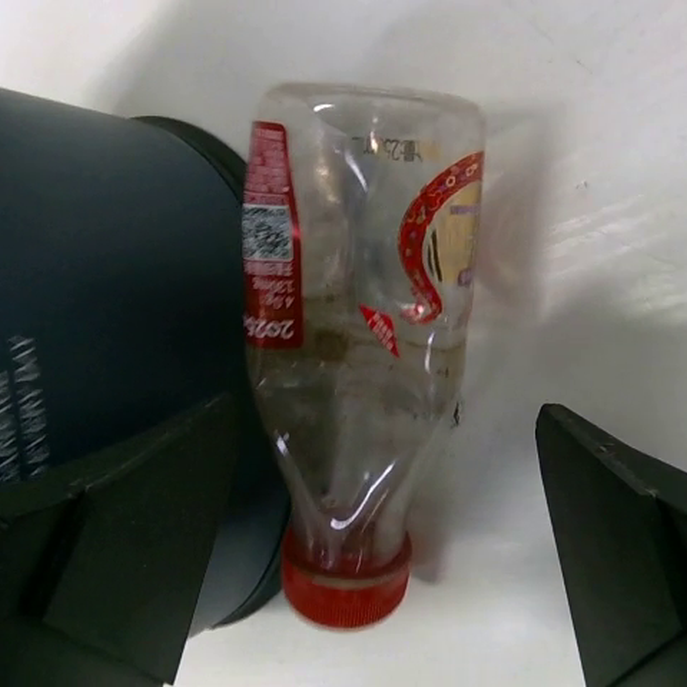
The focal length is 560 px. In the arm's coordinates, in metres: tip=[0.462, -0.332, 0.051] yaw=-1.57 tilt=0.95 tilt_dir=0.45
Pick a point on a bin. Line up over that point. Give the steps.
Bin: pixel (82, 288)
Where the gripper would land: (386, 411)
Offset right in the picture ≈ -0.059 m
Offset up in the picture ≈ 0.031 m
Picture right, in the arm's axes = (cos(yaw), sin(yaw)) = (cos(-1.57), sin(-1.57)) = (0.001, -1.000)
Picture up, in the arm's axes = (-sin(yaw), cos(yaw)) = (1.000, 0.001)
Move = offset right × picture right + offset up × picture up = -0.059 × (0.001, -1.000) + 0.031 × (1.000, 0.001) = (0.031, 0.059) m
Goal = tip + move = (0.462, -0.332) + (0.031, 0.059) = (0.493, -0.273) m
Length of the move = √(0.031² + 0.059²) = 0.067 m
Lined up to begin with (within 0.02 m)? 0.067 ≥ 0.02, so no
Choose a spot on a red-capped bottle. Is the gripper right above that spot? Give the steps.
Red-capped bottle: pixel (352, 329)
Where the gripper would land: (386, 411)
Offset right in the picture ≈ -0.004 m
Offset up in the picture ≈ 0.021 m
Picture right, in the arm's axes = (cos(yaw), sin(yaw)) = (cos(-1.57), sin(-1.57)) = (0.001, -1.000)
Picture up, in the arm's axes = (-sin(yaw), cos(yaw)) = (1.000, 0.001)
Move = offset right × picture right + offset up × picture up = -0.004 × (0.001, -1.000) + 0.021 × (1.000, 0.001) = (0.021, 0.004) m
Goal = tip + move = (0.462, -0.332) + (0.021, 0.004) = (0.483, -0.328) m
Length of the move = √(0.021² + 0.004²) = 0.021 m
Lined up (within 0.02 m)? 0.021 ≥ 0.02, so no
